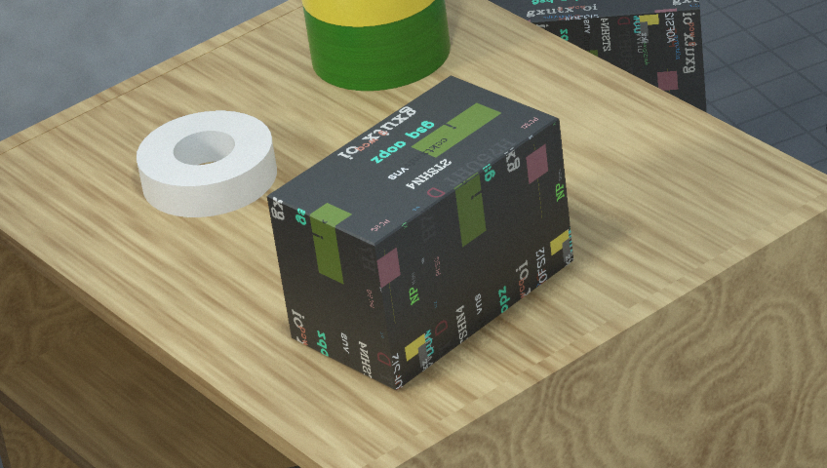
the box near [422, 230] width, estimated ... 0.11m
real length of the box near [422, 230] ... 0.15m
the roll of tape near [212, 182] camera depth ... 1.40m
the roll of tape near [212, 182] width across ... 0.07m
